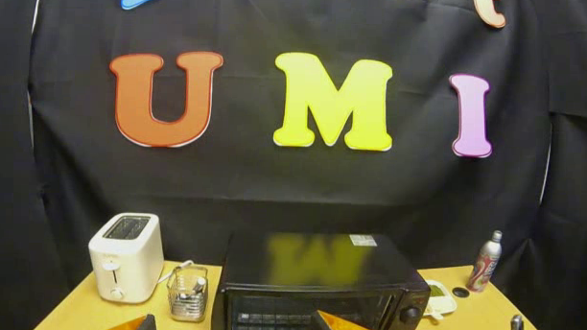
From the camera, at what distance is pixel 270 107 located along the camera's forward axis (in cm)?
76.7

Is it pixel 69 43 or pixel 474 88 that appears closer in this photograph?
pixel 69 43

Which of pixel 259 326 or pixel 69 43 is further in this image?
pixel 69 43

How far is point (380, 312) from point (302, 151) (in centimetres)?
49.0

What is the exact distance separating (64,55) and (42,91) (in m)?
0.131

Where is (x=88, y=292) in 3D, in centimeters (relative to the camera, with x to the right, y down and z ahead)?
(-43.0, 30.5, 49.3)

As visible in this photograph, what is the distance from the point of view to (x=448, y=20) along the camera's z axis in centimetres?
81.6

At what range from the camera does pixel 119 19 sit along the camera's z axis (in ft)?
2.176

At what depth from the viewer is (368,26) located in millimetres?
789

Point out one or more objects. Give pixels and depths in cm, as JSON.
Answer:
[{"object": "oven", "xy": [316, 291], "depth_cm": 36.8}]

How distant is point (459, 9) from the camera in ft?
2.664

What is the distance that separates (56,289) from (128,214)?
1.444 feet

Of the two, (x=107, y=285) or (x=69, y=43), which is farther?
(x=69, y=43)

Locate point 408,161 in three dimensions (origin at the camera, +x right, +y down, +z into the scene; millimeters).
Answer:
(329, -16, 835)

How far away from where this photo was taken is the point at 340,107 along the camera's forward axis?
31.43 inches

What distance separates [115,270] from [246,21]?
0.742 metres

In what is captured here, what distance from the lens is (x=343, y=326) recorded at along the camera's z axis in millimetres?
123

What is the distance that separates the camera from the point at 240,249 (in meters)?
0.473
